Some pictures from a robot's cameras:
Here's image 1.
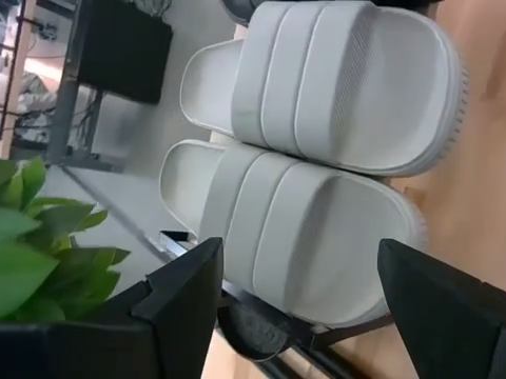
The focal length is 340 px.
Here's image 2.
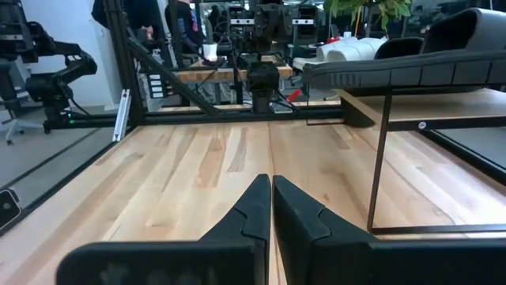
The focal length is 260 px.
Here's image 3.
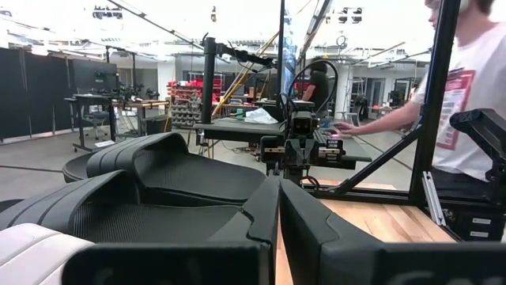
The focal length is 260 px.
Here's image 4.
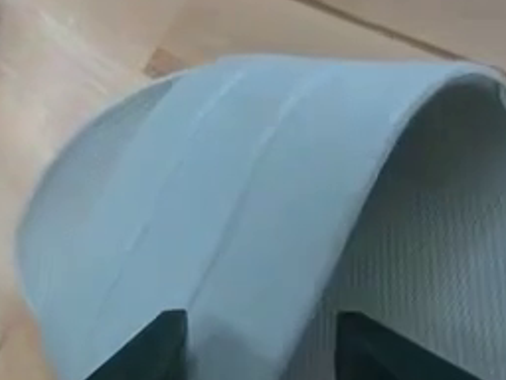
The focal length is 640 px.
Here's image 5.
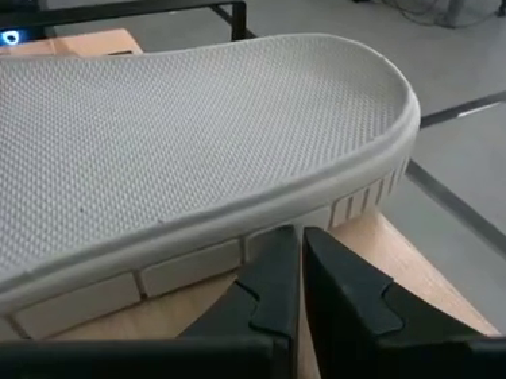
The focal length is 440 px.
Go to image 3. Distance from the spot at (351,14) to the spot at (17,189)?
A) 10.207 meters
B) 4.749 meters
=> B) 4.749 meters
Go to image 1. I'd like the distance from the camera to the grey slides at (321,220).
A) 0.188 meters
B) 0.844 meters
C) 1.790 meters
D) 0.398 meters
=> A) 0.188 meters
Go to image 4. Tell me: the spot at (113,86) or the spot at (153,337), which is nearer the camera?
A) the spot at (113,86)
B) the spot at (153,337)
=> B) the spot at (153,337)
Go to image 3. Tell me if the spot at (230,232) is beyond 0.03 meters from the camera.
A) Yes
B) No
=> A) Yes
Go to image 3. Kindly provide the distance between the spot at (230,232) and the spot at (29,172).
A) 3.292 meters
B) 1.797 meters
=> A) 3.292 meters
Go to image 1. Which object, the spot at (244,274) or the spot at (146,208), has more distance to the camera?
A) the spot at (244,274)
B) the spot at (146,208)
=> B) the spot at (146,208)
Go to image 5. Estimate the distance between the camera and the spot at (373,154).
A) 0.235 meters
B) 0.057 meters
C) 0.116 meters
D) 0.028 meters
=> C) 0.116 meters
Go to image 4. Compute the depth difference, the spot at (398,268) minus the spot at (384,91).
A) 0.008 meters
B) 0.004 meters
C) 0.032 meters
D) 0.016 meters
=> C) 0.032 meters
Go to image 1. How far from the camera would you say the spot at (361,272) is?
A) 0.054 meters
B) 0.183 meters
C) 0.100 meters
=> B) 0.183 meters
